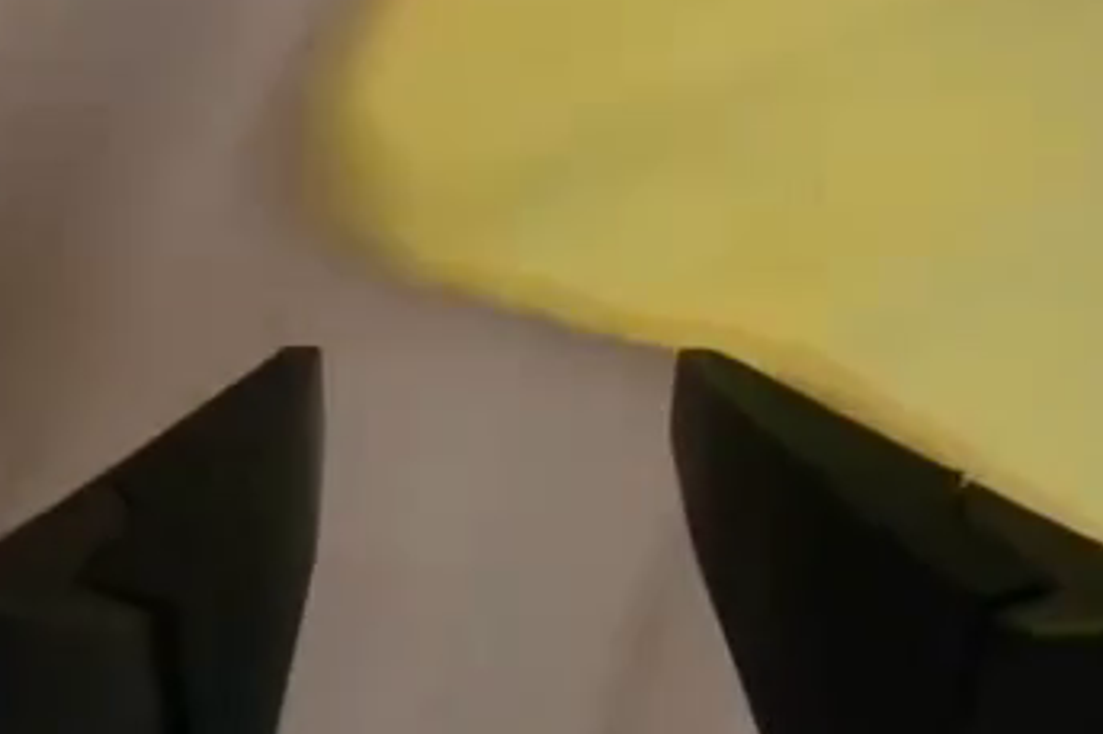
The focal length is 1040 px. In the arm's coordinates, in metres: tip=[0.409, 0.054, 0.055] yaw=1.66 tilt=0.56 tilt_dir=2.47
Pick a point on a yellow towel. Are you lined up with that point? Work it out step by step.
Yellow towel: at (889, 78)
Spot straight below the gripper: (339, 366)
Error right in the picture ≈ 0.119 m
Error up in the picture ≈ 0.055 m
Picture right, in the arm's axes = (cos(yaw), sin(yaw)) = (cos(1.66), sin(1.66)) = (-0.089, 0.996)
Picture up, in the arm's axes = (-sin(yaw), cos(yaw)) = (-0.996, -0.089)
Move = error right · picture right + error up · picture up = 0.119 · (-0.089, 0.996) + 0.055 · (-0.996, -0.089) = (-0.065, 0.114) m
Target = tip + move = (0.409, 0.054) + (-0.065, 0.114) = (0.344, 0.168) m
Length of the move = √((-0.065)² + 0.114²) = 0.131 m
Lined up (within 0.02 m)? 0.131 ≥ 0.02, so no
